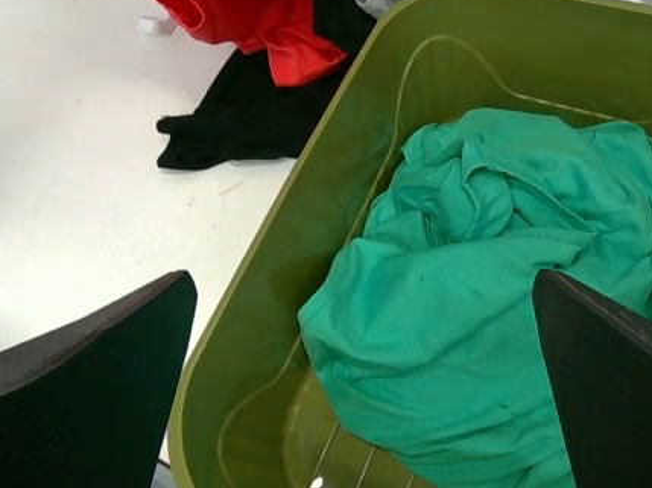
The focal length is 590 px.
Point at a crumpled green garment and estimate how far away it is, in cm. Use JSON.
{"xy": [519, 254], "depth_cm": 36.3}
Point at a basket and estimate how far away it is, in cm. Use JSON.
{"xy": [289, 259], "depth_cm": 37.9}
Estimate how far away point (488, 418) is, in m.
0.383
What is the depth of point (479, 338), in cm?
38.1
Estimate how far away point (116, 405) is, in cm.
10.5
